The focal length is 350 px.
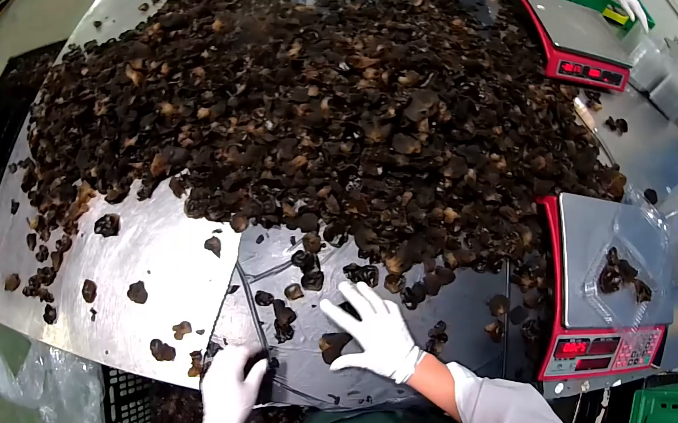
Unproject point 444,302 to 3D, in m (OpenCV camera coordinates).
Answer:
(0.171, 0.146, 0.542)

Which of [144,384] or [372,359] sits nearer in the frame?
[372,359]

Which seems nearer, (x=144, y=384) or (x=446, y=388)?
(x=446, y=388)

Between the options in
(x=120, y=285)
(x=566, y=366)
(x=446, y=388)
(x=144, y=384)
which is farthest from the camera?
(x=144, y=384)

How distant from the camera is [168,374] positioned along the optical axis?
49.7cm

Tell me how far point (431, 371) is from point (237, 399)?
0.255 metres

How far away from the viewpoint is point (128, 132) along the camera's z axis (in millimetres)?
613

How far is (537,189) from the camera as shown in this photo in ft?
1.903

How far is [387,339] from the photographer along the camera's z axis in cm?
46.8

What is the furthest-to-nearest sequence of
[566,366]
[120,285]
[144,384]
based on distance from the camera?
[144,384]
[120,285]
[566,366]

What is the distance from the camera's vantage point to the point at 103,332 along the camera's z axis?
0.520 metres

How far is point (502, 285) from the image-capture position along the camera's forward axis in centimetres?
55.2

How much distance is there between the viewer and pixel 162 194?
612 millimetres

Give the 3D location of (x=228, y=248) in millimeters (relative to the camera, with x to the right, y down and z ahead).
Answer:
(-184, 61, 571)

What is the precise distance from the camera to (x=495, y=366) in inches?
19.68

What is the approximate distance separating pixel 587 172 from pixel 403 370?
0.552 meters

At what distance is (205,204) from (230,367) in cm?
27.6

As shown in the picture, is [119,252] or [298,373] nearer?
[298,373]

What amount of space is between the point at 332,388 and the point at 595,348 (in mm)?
453

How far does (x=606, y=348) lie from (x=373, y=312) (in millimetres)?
431

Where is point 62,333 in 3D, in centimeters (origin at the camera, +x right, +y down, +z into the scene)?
(-55.1, 23.7, 51.3)

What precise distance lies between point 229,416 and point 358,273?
0.292 m

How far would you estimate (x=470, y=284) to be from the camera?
55.4 centimetres
